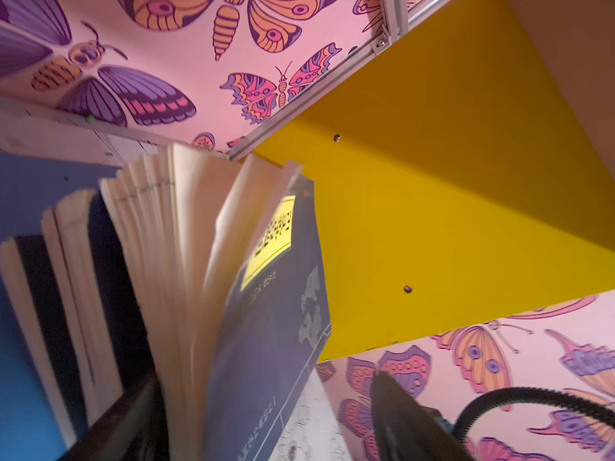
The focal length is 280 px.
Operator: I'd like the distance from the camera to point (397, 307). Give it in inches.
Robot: 9.1 inches
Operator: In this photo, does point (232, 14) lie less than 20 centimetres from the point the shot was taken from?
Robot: no
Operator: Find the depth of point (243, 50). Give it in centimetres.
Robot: 40.3 centimetres
